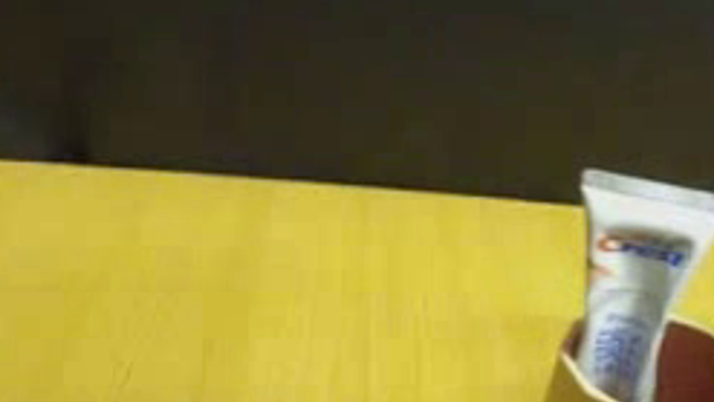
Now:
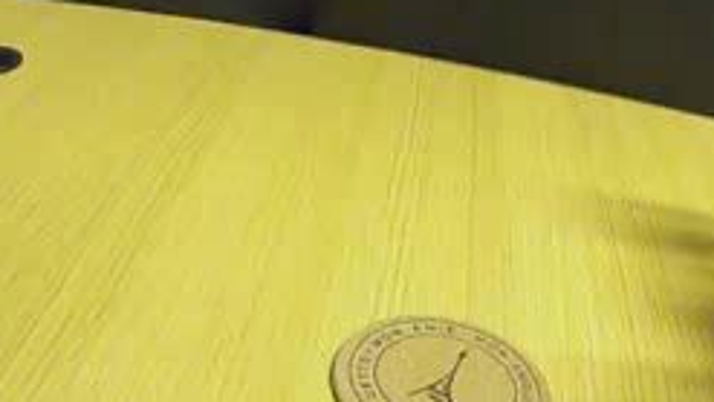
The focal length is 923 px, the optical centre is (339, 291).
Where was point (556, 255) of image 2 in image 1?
[288, 379]
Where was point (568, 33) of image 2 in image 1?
[333, 127]
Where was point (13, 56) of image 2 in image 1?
out of view
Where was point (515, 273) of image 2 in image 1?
out of view
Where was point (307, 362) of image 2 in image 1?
out of view
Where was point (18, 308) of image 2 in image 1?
out of view
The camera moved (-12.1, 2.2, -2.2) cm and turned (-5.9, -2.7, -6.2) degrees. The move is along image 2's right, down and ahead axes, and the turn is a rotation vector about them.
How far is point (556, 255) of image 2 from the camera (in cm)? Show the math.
Same point in image 1: (288, 379)
Lens distortion: too large to triangulate
Depth ≈ 47.6 cm
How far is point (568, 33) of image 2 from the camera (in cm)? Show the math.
Same point in image 1: (333, 127)
Lens distortion: too large to triangulate
Depth ≈ 61.8 cm
